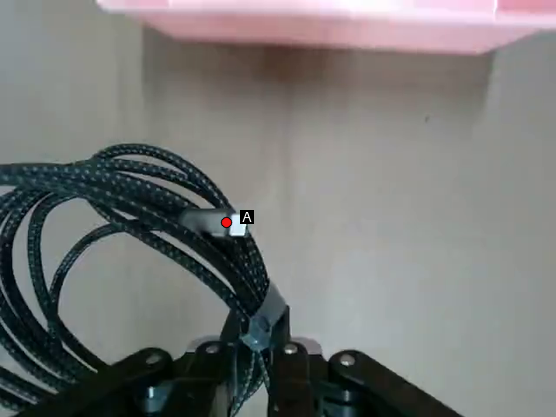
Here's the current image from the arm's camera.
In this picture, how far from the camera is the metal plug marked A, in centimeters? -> 14.0
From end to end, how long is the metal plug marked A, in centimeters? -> 2.7
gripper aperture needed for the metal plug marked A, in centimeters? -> 1.2
